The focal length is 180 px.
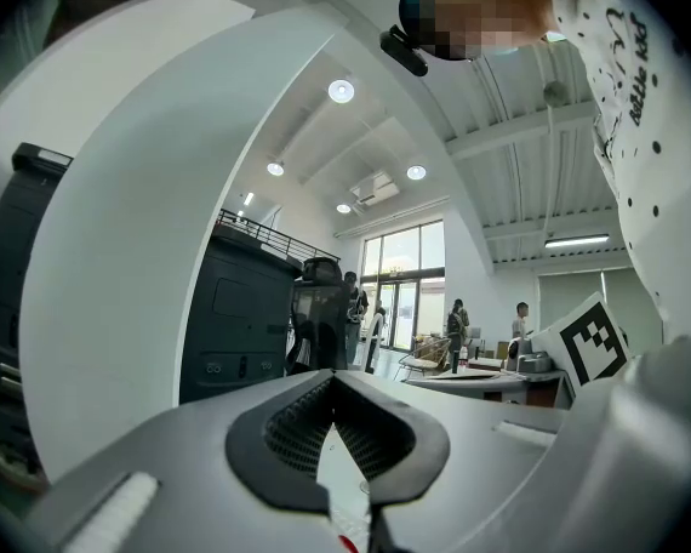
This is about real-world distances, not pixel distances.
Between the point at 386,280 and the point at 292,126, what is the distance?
218.80 inches

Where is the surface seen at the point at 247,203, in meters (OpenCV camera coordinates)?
(-3.356, -2.582, 5.630)

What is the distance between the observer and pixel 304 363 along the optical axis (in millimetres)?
1015

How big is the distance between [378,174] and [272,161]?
11.126 ft

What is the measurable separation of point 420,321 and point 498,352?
2249mm

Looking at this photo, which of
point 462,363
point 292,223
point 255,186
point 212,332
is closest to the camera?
point 212,332

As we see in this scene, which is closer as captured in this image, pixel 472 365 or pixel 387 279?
pixel 472 365

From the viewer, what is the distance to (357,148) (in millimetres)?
4590

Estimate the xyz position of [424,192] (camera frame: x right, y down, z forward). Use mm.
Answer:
(2485, -2623, 5229)

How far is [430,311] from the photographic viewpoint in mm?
4989

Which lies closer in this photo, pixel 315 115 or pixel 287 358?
pixel 287 358

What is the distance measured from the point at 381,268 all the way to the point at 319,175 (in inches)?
152.86

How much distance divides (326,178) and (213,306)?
250.91 inches

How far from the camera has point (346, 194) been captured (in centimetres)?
657.1

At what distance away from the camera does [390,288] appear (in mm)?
6035

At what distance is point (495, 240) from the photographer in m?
3.073

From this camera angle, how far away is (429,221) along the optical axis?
5.396 meters

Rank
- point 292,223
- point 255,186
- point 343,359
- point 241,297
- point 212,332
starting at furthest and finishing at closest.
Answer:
point 292,223
point 255,186
point 343,359
point 241,297
point 212,332

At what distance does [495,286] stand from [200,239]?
5.358 m

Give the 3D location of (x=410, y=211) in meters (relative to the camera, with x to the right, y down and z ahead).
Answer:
(2.063, -2.057, 5.514)

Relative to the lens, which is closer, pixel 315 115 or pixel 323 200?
pixel 315 115

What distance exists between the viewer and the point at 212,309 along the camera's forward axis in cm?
50.5

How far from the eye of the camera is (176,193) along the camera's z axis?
14.8 cm
